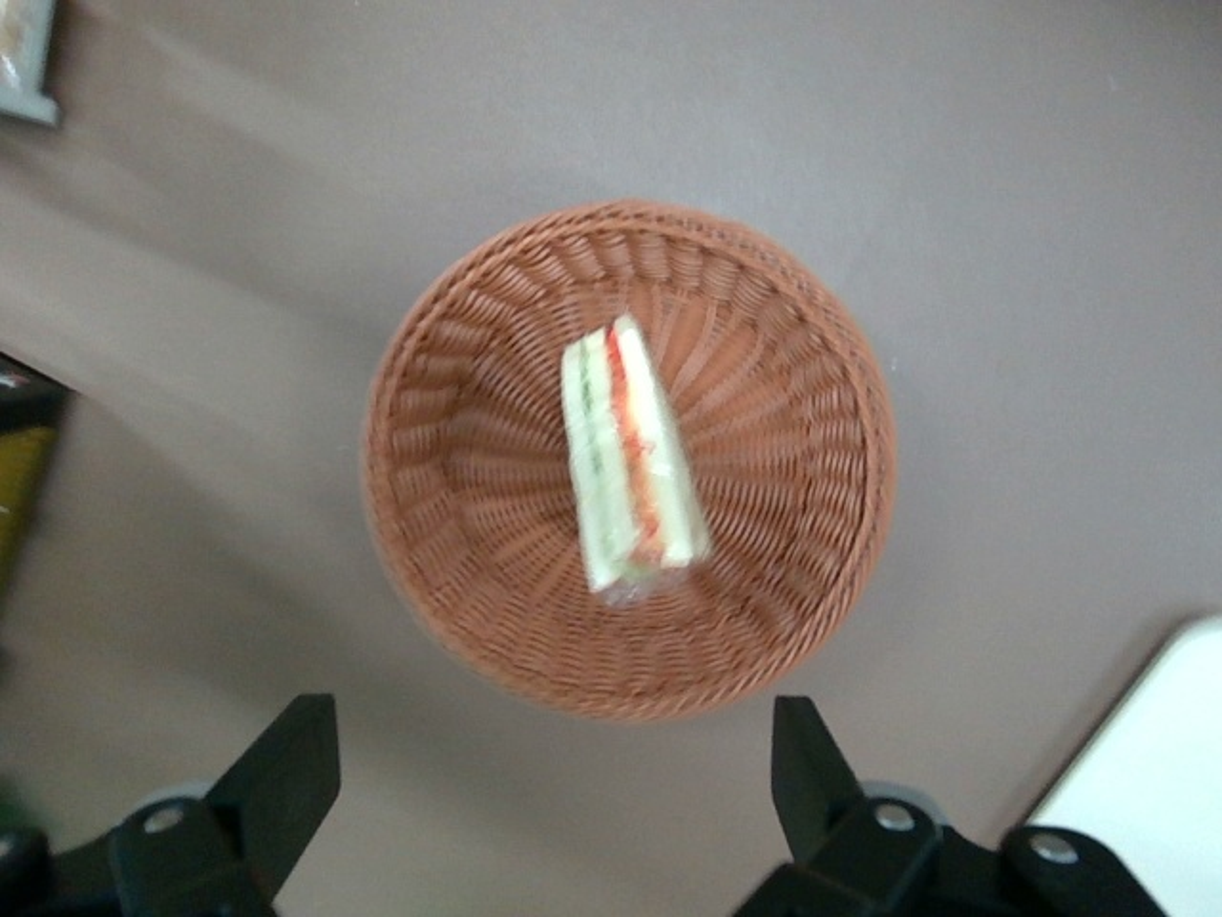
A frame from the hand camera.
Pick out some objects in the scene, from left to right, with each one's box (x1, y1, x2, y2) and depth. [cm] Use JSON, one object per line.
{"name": "black and yellow package", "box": [0, 355, 67, 598], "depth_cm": 44.4}
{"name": "brown wicker basket", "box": [365, 201, 894, 720], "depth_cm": 43.3}
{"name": "wrapped sandwich", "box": [561, 317, 710, 604], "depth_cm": 34.4}
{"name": "white rectangular object", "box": [1029, 617, 1222, 917], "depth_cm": 49.2}

